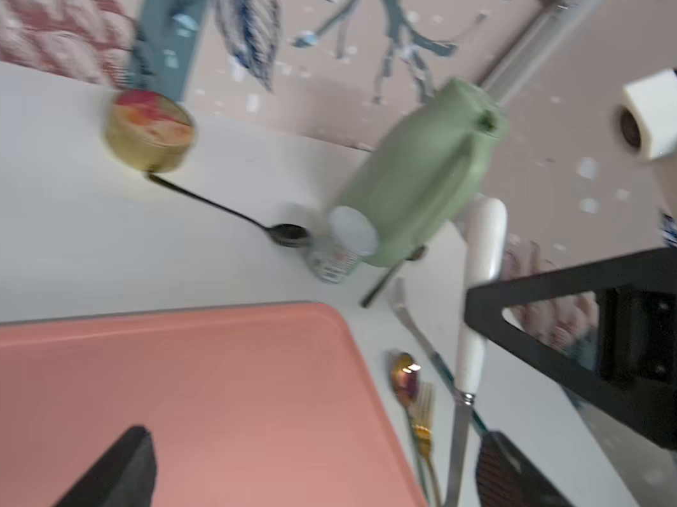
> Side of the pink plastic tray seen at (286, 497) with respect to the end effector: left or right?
left
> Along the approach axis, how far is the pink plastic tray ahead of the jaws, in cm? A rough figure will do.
approx. 14cm
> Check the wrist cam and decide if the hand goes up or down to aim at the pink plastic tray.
down
